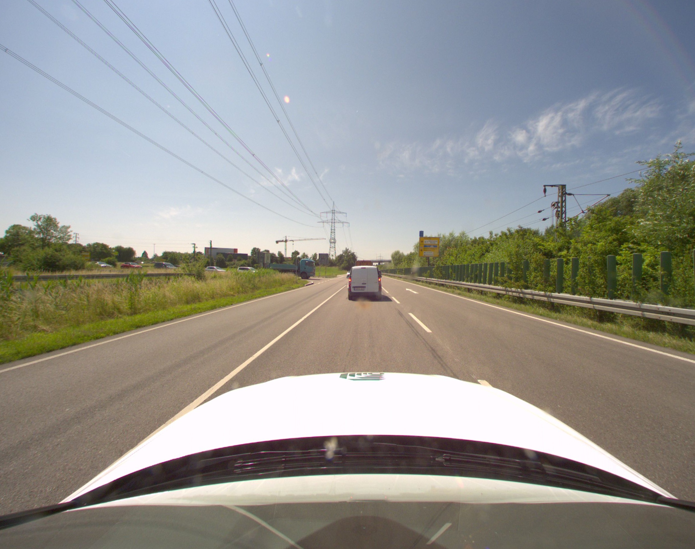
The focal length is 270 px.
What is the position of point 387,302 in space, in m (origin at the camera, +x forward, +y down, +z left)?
(12.86, 1.30, -1.90)

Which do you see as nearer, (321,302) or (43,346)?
(43,346)

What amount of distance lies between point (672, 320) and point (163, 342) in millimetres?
10959

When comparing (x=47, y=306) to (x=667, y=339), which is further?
(x=47, y=306)

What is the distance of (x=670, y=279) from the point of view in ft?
19.6

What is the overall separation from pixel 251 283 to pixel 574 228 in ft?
66.9

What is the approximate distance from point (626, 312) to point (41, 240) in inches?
3367

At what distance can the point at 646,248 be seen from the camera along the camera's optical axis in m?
8.96

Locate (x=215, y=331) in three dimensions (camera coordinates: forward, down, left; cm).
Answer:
(728, 145, 341)

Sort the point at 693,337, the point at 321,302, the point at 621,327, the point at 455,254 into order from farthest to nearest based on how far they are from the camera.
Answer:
the point at 455,254 → the point at 321,302 → the point at 621,327 → the point at 693,337

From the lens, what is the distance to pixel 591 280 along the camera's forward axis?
301 inches

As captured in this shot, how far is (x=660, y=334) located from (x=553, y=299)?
343 cm

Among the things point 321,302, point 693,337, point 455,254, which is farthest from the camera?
point 455,254

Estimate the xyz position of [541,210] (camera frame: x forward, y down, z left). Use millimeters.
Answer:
(24115, -5780, -17778)

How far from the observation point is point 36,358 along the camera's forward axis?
525 cm

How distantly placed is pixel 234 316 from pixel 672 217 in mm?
14823

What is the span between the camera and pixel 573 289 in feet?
28.3

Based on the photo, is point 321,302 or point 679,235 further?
point 321,302

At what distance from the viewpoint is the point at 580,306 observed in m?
8.24

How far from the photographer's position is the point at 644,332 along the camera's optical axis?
6042mm

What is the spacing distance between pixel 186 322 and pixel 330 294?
1025cm

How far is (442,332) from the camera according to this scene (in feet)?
21.4

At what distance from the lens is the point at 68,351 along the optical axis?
18.8 feet
